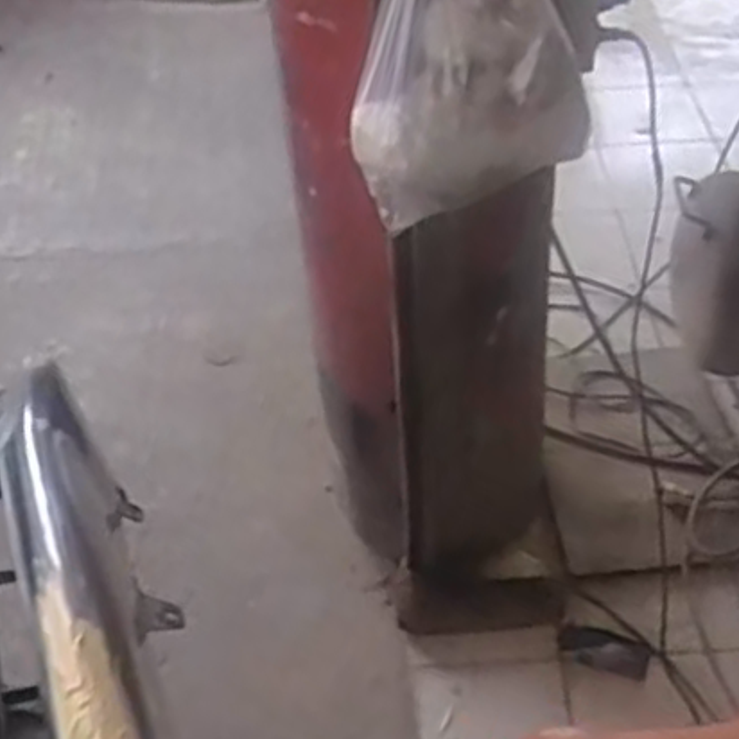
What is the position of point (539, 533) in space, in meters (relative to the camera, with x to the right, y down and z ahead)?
(0.304, 0.295, 1.949)

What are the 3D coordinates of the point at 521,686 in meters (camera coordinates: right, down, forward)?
(0.245, 0.512, 1.752)

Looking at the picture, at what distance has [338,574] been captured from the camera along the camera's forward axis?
194.9 cm

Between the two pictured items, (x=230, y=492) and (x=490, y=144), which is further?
(x=230, y=492)

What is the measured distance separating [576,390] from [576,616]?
56.3cm

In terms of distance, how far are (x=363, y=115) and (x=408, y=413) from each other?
0.598m

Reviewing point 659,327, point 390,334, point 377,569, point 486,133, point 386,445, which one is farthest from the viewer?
point 659,327

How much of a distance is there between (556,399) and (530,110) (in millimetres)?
1094

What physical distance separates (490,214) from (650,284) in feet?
3.179

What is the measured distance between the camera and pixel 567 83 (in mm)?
1193

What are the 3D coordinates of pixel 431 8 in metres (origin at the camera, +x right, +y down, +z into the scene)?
(0.064, -0.372, 1.129)

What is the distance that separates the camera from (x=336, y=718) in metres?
1.706

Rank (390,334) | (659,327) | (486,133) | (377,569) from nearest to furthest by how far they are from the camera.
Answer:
(486,133), (390,334), (377,569), (659,327)

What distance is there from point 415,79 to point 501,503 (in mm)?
959

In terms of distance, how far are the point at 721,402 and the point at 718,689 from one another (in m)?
0.676

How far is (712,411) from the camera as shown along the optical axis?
2.214 metres

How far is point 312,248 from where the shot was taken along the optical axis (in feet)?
5.295

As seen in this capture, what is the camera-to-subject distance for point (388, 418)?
1681mm

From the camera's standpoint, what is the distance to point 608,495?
1995 millimetres

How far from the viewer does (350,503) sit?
195.1cm

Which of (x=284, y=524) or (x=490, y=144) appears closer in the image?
(x=490, y=144)

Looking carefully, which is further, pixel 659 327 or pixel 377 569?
pixel 659 327

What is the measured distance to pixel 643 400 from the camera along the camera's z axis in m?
2.140
